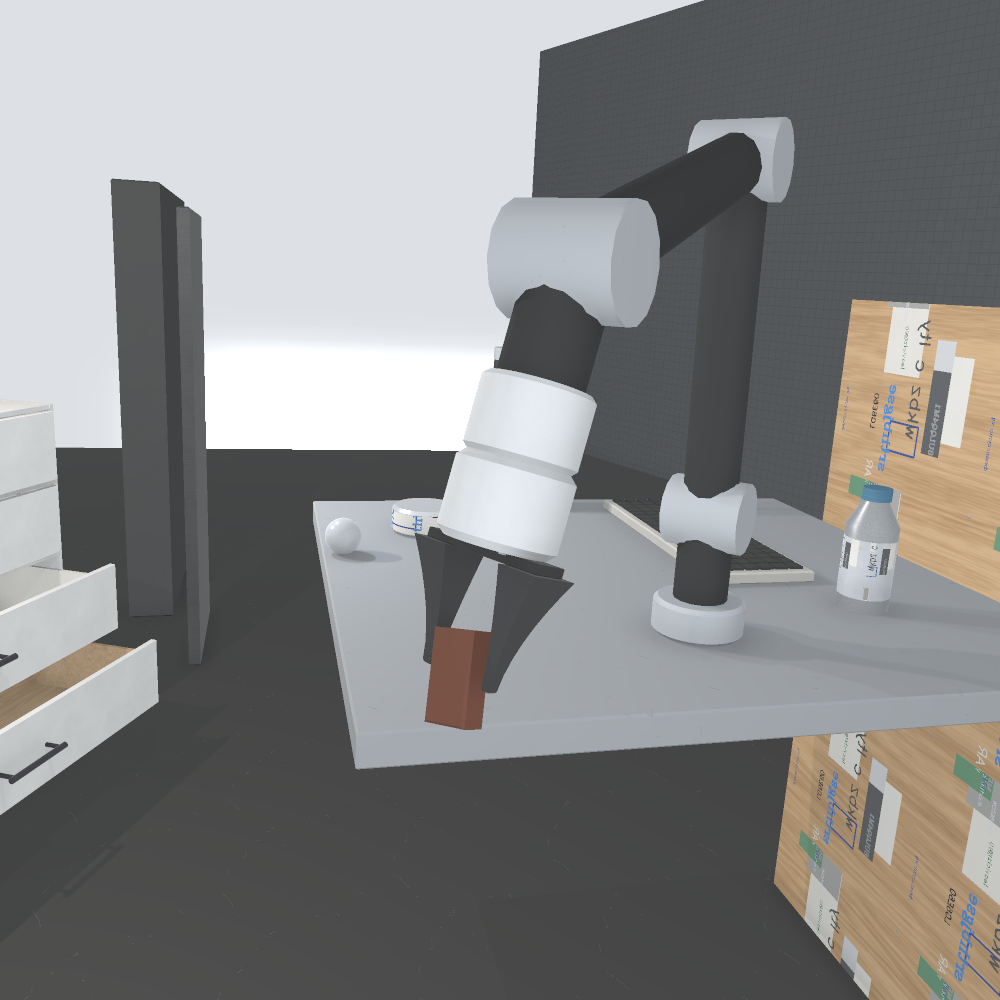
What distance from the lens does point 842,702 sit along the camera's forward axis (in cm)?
77.2

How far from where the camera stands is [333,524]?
1086 millimetres

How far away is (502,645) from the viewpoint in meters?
0.494

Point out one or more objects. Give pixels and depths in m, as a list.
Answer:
- can (415, 516): 1.173 m
- ball (343, 535): 1.078 m

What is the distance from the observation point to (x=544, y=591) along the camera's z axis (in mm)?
488

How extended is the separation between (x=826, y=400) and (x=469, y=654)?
414.8 centimetres

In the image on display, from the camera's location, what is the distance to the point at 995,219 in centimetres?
358.5

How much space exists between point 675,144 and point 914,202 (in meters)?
1.560

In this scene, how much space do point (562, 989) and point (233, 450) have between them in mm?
4495

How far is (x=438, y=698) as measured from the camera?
0.515 m

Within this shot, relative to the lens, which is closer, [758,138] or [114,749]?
[758,138]

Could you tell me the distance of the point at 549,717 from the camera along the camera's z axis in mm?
716

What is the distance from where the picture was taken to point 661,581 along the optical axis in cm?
106.2

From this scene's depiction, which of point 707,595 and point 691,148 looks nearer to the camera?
point 691,148

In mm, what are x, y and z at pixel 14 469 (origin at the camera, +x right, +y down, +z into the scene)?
(-923, -58, 1775)

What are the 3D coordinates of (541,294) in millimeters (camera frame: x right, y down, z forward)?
(22, -108, 493)

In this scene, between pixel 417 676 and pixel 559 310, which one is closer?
pixel 559 310

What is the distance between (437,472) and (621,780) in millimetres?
3265
